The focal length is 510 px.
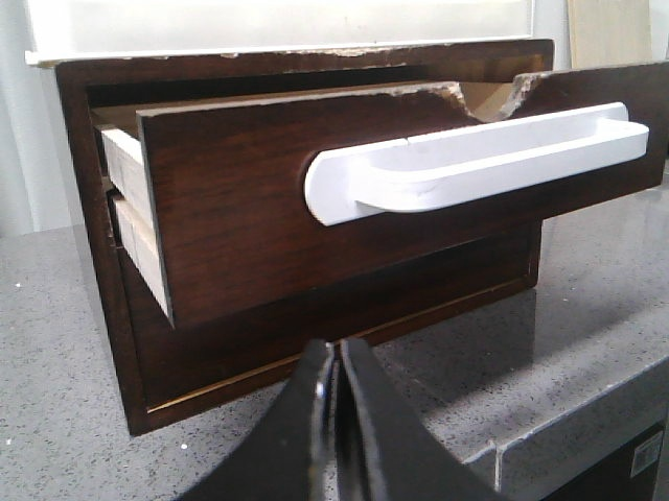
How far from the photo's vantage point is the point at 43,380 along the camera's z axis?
1.235 ft

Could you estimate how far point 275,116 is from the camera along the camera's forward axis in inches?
7.21

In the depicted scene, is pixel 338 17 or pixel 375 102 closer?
pixel 375 102

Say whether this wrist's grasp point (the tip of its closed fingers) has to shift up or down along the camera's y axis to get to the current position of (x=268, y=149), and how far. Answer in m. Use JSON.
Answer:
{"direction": "up", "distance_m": 0.062}

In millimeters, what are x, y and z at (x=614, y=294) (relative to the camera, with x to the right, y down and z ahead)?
(238, 56, 443)

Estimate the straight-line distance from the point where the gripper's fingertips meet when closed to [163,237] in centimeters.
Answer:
8.9

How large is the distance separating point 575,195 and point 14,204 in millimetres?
723

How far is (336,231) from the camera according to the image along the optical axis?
212 millimetres

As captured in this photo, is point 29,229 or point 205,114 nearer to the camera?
point 205,114

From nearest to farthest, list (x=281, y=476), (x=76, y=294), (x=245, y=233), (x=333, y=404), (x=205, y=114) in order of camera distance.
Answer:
(x=281, y=476) < (x=333, y=404) < (x=205, y=114) < (x=245, y=233) < (x=76, y=294)

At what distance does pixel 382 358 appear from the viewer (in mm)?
367

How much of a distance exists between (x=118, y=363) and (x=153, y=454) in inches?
2.19

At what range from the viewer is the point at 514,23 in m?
0.372

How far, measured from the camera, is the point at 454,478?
0.065 meters

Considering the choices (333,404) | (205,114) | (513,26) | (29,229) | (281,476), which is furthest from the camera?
(29,229)

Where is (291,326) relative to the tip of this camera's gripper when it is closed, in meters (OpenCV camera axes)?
(-0.029, 0.031, 0.226)

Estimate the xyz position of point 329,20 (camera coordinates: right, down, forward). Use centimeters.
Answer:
(-0.3, -12.2, 30.3)

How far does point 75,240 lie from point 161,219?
595 mm

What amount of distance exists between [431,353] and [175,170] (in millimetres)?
259

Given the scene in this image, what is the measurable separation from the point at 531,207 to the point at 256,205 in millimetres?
157

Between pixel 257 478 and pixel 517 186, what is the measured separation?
176mm

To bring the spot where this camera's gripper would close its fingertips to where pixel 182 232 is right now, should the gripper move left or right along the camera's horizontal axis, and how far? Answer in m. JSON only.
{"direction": "left", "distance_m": 0.052}

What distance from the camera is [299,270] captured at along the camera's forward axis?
8.21 inches

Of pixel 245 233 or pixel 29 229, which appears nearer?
pixel 245 233

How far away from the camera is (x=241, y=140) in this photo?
179 millimetres

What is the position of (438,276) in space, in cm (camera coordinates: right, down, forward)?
(7.8, 3.5, 38.9)

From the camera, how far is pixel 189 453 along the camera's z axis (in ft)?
0.965
